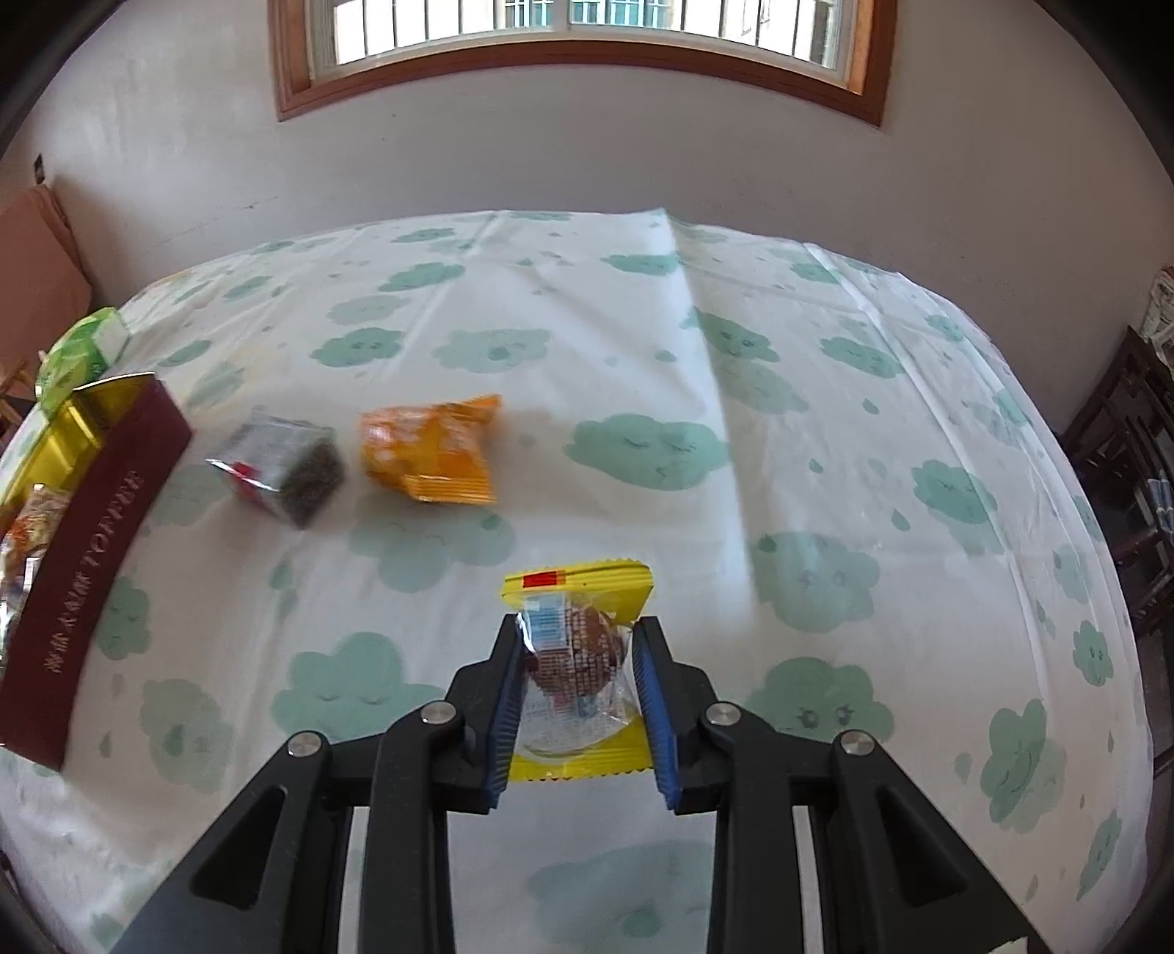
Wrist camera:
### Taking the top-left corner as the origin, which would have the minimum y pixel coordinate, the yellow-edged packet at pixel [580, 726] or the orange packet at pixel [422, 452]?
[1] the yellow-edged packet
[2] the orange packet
[2] the orange packet

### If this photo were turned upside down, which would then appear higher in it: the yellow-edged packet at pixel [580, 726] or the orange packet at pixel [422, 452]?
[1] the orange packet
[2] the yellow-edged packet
[2] the yellow-edged packet

